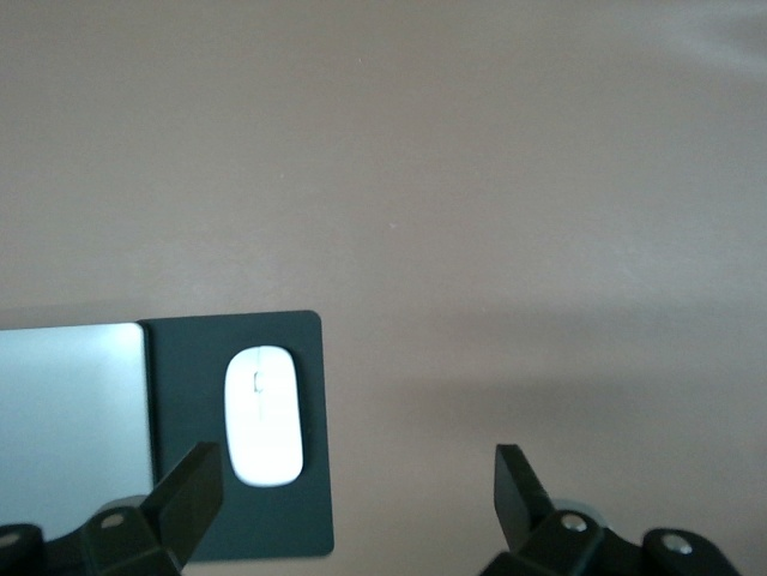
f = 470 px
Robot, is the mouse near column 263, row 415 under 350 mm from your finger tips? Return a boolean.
True

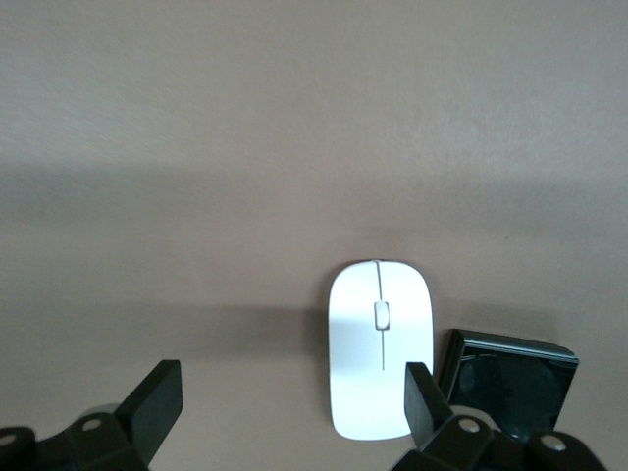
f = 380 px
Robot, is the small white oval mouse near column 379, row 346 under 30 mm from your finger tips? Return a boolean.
False

